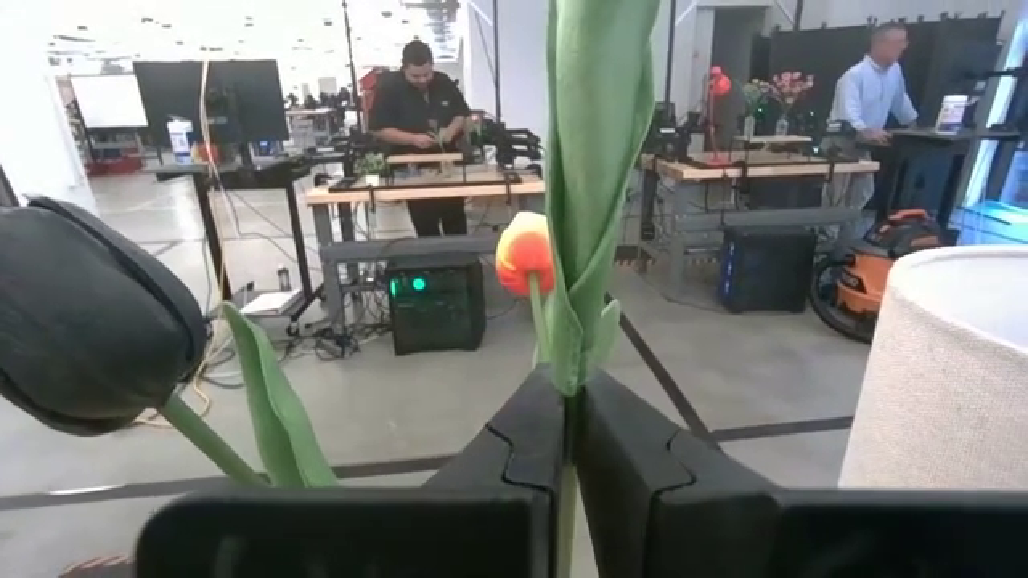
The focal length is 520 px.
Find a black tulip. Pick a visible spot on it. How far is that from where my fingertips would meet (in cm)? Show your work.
Where the fingertips would meet: at (565, 379), depth ≈ 10.9 cm
Black tulip: at (89, 313), depth ≈ 9.2 cm
Ahead = object depth - fingertip depth = 9.2 - 10.9 = -1.7 cm
Right of the fingertips ≈ -8.6 cm
Down from the fingertips ≈ -1.4 cm
Straight-line distance = √(ahead² + right² + down²) = √((-1.7)² + (-8.6)² + (-1.4)²) = 8.9 cm
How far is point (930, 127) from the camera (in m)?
3.22
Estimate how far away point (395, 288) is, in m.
2.71
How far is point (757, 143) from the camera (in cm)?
321.8
